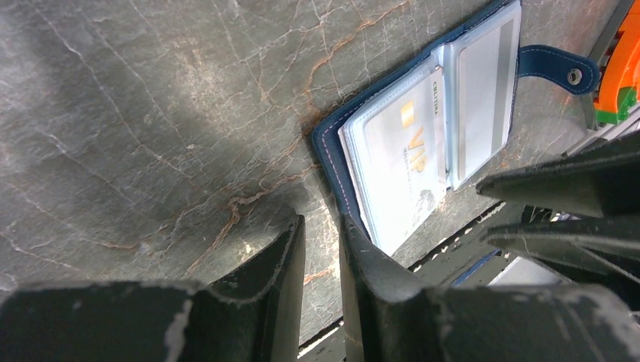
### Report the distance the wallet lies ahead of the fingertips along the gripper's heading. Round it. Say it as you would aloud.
eight centimetres

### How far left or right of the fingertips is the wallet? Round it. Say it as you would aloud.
right by eight centimetres

